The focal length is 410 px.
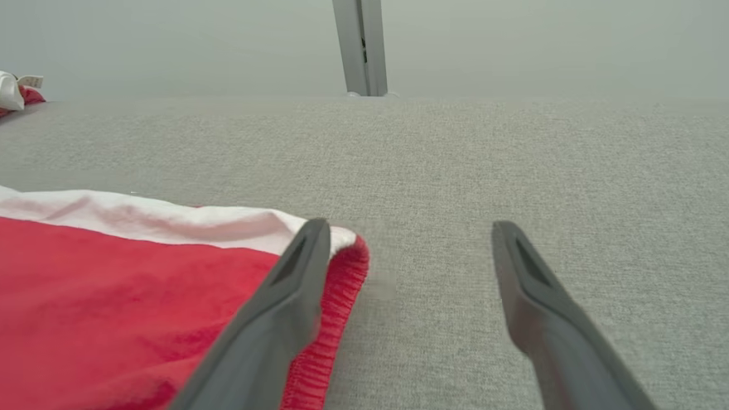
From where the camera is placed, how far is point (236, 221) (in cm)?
23.8

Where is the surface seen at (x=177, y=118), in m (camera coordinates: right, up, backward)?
(-0.190, 0.088, -0.428)

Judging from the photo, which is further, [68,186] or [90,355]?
[68,186]

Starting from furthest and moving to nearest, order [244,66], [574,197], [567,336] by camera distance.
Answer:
[244,66], [574,197], [567,336]

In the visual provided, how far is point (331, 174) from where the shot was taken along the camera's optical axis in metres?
0.311

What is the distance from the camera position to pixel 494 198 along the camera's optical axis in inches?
10.65

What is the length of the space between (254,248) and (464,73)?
0.572m

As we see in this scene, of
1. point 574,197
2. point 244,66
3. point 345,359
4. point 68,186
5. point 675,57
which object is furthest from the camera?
point 244,66

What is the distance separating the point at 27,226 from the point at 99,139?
142 mm

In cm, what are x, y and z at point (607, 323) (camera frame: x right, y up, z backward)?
(12.1, -5.9, -19.4)

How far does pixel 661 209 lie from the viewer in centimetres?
24.8

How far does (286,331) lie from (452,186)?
0.715 ft

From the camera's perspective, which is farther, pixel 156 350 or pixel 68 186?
pixel 68 186

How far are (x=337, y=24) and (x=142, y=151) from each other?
428 mm

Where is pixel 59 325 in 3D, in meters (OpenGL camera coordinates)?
(-0.157, -0.062, -0.219)

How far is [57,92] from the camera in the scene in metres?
0.858

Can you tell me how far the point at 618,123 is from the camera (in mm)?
341

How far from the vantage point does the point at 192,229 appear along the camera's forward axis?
24.9 cm

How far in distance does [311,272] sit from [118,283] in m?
0.187

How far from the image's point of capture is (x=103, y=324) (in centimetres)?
21.6

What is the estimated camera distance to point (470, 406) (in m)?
0.175

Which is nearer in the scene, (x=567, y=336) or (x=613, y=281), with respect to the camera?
(x=567, y=336)

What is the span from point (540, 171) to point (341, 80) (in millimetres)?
519
